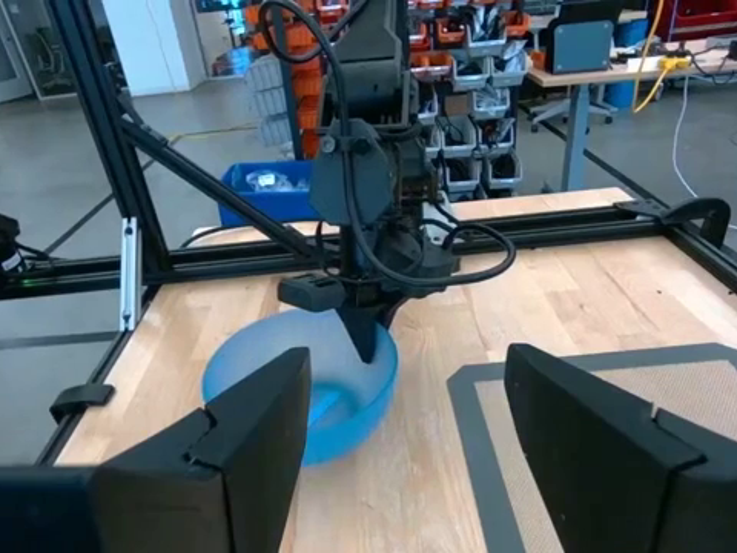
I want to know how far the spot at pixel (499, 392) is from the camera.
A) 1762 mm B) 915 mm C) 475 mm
C)
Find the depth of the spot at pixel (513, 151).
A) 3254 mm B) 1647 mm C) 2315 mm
C)
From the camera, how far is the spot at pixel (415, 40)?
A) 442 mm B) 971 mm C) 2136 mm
C)
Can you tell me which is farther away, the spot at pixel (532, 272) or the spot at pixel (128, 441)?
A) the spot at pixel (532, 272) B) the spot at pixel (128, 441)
A)
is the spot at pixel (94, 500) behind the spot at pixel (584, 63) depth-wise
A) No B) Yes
A)
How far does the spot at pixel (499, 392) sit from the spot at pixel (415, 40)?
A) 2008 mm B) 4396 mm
A)
